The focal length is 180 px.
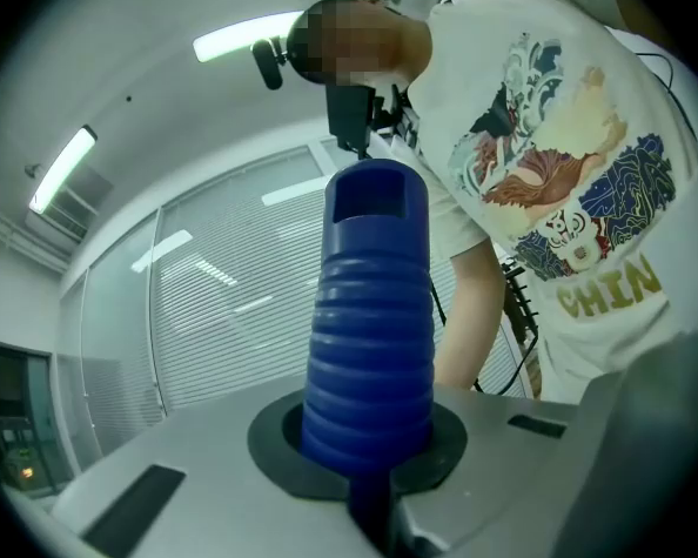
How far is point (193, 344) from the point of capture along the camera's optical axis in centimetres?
67.6

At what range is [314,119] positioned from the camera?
1.230m

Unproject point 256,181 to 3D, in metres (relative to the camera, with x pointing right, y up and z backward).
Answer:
(-0.615, 0.660, -1.019)

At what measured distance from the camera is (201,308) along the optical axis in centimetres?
73.9

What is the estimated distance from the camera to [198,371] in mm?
636

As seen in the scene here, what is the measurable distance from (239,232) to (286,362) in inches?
29.36

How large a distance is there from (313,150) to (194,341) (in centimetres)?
142.0

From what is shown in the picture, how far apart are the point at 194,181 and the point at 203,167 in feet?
0.489

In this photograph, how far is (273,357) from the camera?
68.9 centimetres

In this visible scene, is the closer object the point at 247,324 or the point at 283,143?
the point at 247,324

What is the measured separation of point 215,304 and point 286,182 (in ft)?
2.746

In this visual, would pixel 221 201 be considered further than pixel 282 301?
Yes

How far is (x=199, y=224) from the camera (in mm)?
902

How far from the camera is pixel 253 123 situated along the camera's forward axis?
116.7 centimetres

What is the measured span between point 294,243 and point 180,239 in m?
0.819

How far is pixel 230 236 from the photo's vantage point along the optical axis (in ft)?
2.869

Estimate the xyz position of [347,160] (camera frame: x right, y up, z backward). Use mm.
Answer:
(-7, 828, -1100)

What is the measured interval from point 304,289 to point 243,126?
165.4cm

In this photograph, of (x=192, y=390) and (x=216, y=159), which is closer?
(x=192, y=390)

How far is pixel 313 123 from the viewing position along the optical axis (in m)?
1.213

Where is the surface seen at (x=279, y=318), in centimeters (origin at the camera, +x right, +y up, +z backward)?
(-31.0, -17.9, -74.4)
